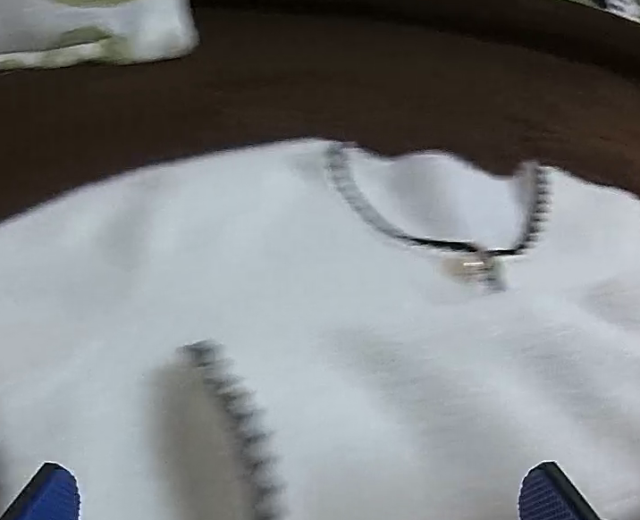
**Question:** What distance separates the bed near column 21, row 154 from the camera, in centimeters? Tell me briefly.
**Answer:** I'd estimate 37.4 centimeters.

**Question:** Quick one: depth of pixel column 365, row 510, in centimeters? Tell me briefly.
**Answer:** Pixel column 365, row 510 sits about 20.6 centimeters away.

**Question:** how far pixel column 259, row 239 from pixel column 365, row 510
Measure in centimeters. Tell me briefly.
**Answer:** Around 16.8 centimeters, point to point.

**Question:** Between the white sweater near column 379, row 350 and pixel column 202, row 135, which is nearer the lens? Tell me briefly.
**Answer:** The white sweater near column 379, row 350 is closer to the camera.

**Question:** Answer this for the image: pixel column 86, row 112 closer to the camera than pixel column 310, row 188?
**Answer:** Nope.

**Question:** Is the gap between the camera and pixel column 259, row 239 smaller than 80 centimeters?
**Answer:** Yep.

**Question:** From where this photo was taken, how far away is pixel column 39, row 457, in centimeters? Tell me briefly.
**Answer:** Close to 19.4 centimeters.

